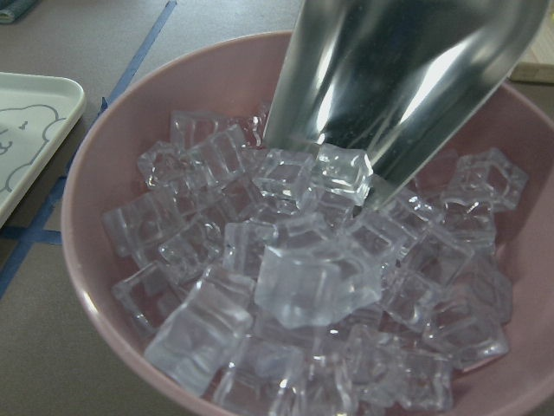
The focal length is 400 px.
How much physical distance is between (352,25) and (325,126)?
48mm

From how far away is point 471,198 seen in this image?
0.640ft

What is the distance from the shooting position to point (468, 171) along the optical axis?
0.652 feet

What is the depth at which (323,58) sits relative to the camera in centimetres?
19.0

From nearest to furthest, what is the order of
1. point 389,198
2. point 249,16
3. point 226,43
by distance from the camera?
point 389,198 → point 226,43 → point 249,16

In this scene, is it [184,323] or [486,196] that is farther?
[486,196]

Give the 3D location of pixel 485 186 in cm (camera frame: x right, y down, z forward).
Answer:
(9.9, -1.1, 19.2)

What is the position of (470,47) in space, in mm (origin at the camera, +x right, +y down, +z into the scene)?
(79, -67, 165)

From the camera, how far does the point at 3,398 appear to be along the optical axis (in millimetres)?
192

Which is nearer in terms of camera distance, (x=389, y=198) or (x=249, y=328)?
(x=249, y=328)

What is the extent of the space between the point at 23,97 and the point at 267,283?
1.025 feet

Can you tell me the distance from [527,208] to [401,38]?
0.09m

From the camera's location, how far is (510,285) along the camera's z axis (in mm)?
171

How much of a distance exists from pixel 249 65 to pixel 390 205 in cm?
11.2

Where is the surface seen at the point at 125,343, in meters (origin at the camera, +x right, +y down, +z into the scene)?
(-0.044, 0.038, 0.116)

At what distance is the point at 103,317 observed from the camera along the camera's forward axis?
12.2cm

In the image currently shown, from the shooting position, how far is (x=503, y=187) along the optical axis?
0.19m

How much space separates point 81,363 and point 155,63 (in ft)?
0.90

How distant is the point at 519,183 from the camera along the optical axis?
0.19 metres

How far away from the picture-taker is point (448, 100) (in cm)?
17.4

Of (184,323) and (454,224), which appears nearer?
(184,323)

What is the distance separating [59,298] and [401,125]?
20.4 cm

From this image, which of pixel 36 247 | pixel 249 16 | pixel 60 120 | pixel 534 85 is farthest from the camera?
pixel 249 16
